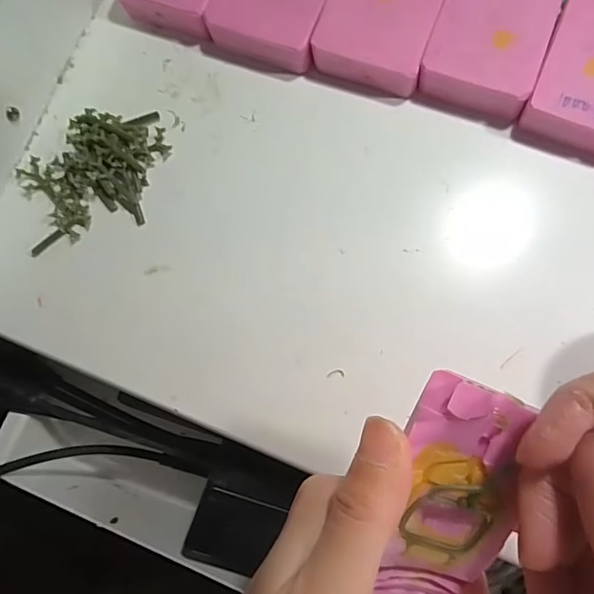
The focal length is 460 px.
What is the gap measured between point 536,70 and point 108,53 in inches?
8.72

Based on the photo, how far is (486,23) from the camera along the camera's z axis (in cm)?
21.7

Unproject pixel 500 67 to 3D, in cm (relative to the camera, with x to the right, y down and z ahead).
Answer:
(9.8, -10.7, 21.1)

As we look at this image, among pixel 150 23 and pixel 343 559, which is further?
pixel 150 23

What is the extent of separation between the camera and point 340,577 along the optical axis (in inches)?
4.47

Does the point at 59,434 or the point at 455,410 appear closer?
the point at 455,410

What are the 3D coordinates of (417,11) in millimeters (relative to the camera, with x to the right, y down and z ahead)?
(61, -135, 223)

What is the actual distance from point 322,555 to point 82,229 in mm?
203

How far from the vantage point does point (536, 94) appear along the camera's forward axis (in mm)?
203

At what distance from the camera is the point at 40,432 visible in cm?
29.4

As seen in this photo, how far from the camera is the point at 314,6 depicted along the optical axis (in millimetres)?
235

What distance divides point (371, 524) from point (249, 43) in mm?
229

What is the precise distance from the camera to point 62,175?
25.6 cm

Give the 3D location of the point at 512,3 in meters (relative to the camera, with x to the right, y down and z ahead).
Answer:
(0.106, -0.139, 0.216)

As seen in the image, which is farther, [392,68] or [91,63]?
[91,63]

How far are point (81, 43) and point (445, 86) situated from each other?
0.646 ft

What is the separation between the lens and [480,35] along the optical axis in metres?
0.216

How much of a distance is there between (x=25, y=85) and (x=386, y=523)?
0.265 meters

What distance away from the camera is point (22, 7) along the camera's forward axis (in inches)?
9.52

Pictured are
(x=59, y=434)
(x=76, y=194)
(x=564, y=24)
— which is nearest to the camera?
(x=564, y=24)

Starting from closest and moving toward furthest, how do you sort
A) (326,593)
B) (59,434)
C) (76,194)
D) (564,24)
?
1. (326,593)
2. (564,24)
3. (76,194)
4. (59,434)

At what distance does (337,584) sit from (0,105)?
0.848 ft

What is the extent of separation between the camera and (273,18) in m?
0.237
